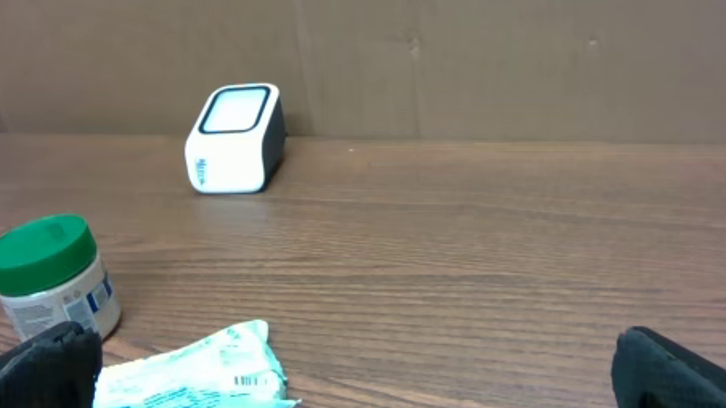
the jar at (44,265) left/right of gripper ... left
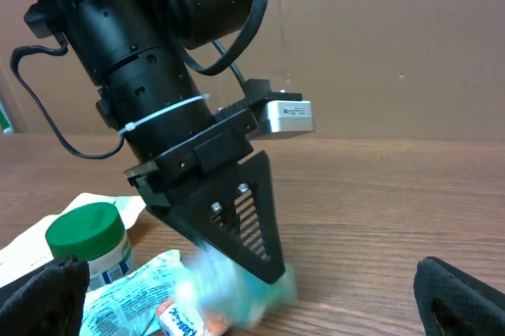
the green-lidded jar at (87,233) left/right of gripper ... left
